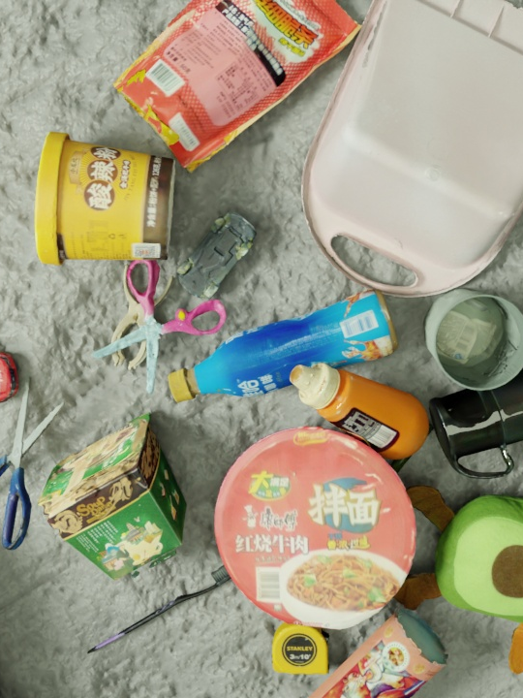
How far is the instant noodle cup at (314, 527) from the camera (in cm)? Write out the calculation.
Edge pixels: (314, 426), (314, 627)
Real size parallel to the image plane ≈ 19.4 cm
Apparent size = 627 - 426 = 201 px
Focal length ≈ 890 px
Distance from the camera = focal length × real size / apparent size = 890 × 19.4 / 201 = 85.9 cm
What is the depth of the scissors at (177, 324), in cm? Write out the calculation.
Edge pixels: (157, 261), (96, 358)
Real size parallel to the image plane ≈ 10.8 cm
Apparent size = √((157 - 96)² + (358 - 261)²) = 115 px
Distance from the camera = focal length × real size / apparent size = 890 × 10.8 / 115 = 83.6 cm
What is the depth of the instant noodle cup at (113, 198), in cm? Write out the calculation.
Edge pixels: (34, 201), (173, 201)
Real size parallel to the image plane ≈ 12.6 cm
Apparent size = 173 - 34 = 139 px
Distance from the camera = focal length × real size / apparent size = 890 × 12.6 / 139 = 80.7 cm
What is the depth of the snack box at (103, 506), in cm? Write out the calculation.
Edge pixels: (96, 440), (152, 564)
Real size parallel to the image plane ≈ 13.1 cm
Apparent size = √((152 - 96)² + (564 - 440)²) = 136 px
Distance from the camera = focal length × real size / apparent size = 890 × 13.1 / 136 = 85.7 cm
